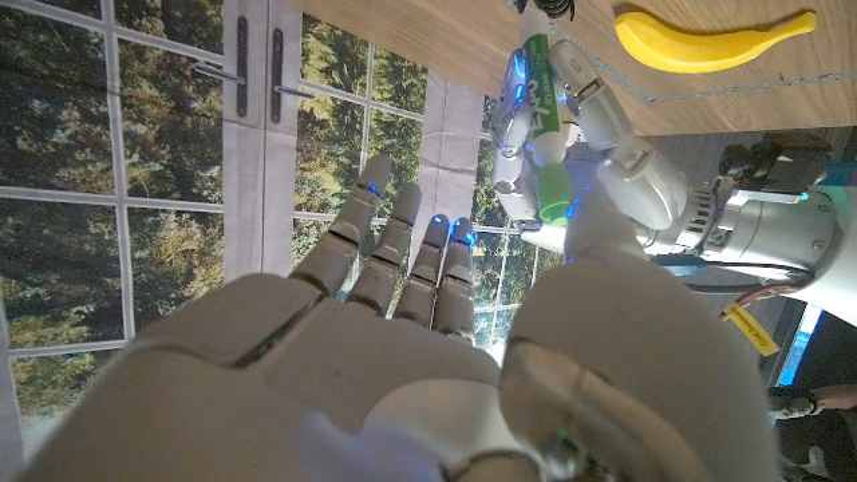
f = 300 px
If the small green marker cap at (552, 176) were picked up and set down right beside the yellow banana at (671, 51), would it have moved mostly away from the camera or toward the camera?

away from the camera

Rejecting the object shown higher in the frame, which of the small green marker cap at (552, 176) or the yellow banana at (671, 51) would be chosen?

the small green marker cap

